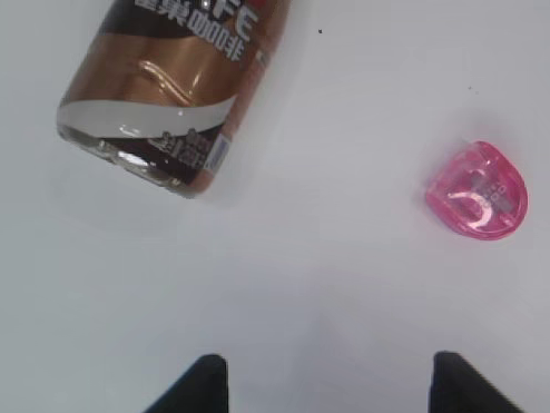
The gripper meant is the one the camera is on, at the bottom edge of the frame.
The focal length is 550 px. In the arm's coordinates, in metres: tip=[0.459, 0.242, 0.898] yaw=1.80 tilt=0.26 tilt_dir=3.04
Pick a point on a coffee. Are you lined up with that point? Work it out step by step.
Coffee: at (174, 88)
Where the gripper would land: (302, 283)
Error right in the picture ≈ -0.044 m
Error up in the picture ≈ 0.076 m
Picture right, in the arm's axes = (cos(yaw), sin(yaw)) = (cos(1.80), sin(1.80)) = (-0.227, 0.974)
Picture up, in the arm's axes = (-sin(yaw), cos(yaw)) = (-0.974, -0.227)
Move = error right × picture right + error up × picture up = -0.044 × (-0.227, 0.974) + 0.076 × (-0.974, -0.227) = (-0.064, -0.060) m
Target = tip + move = (0.459, 0.242) + (-0.064, -0.060) = (0.395, 0.182) m
Length of the move = √((-0.064)² + (-0.060)²) = 0.088 m
Lined up (within 0.02 m)? 0.088 ≥ 0.02, so no
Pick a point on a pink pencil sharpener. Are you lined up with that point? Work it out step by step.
Pink pencil sharpener: at (478, 192)
Where the gripper would land: (302, 283)
Error right in the picture ≈ 0.077 m
Error up in the picture ≈ 0.043 m
Picture right, in the arm's axes = (cos(yaw), sin(yaw)) = (cos(1.80), sin(1.80)) = (-0.227, 0.974)
Picture up, in the arm's axes = (-sin(yaw), cos(yaw)) = (-0.974, -0.227)
Move = error right × picture right + error up × picture up = 0.077 × (-0.227, 0.974) + 0.043 × (-0.974, -0.227) = (-0.059, 0.065) m
Target = tip + move = (0.459, 0.242) + (-0.059, 0.065) = (0.400, 0.307) m
Length of the move = √((-0.059)² + 0.065²) = 0.088 m
Lined up (within 0.02 m)? 0.088 ≥ 0.02, so no
